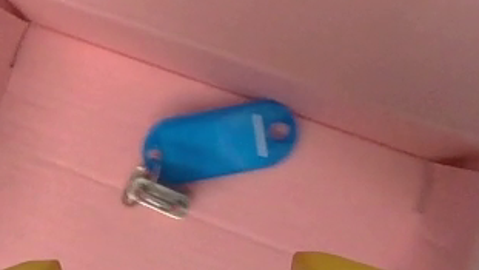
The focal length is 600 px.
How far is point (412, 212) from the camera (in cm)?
18.6
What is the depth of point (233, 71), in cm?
17.0
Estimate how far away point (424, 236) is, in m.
0.18
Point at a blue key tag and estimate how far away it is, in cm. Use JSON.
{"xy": [216, 142], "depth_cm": 18.6}
